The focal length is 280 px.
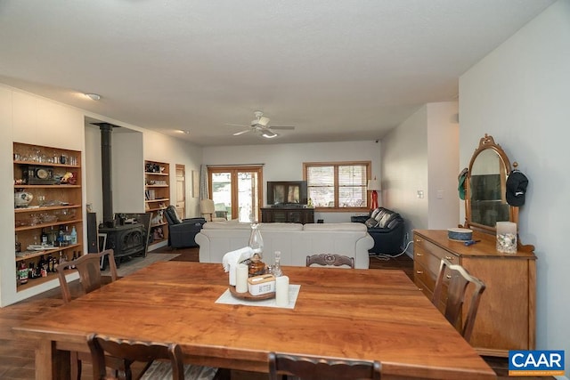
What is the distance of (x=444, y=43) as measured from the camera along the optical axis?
2498 millimetres

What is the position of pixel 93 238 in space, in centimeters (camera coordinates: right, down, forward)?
(-318, 81, 461)

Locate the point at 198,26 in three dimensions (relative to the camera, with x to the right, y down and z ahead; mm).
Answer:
(-679, -1282, 2168)

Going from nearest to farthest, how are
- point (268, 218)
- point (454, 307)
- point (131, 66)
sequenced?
point (454, 307) → point (131, 66) → point (268, 218)

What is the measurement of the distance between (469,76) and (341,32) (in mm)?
1811

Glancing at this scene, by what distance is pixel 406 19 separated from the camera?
2105 mm

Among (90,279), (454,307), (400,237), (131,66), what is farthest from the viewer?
(400,237)

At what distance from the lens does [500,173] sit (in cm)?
251

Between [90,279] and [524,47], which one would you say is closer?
[90,279]

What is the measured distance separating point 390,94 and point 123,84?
3515 mm

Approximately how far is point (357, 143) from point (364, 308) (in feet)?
23.6

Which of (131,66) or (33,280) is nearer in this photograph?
(131,66)

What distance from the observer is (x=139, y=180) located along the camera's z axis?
235 inches

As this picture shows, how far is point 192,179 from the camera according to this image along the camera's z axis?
26.9 feet

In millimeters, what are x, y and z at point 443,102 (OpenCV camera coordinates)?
(2432, -1343, 4266)

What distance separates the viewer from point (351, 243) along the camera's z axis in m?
3.68

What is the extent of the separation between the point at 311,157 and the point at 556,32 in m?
6.44

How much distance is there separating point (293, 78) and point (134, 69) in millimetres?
1745

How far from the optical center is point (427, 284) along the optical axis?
2.76 meters

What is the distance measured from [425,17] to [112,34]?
2.47m

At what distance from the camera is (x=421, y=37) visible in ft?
7.82

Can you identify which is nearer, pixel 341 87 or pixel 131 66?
pixel 131 66

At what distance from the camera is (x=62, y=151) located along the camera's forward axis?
14.4ft
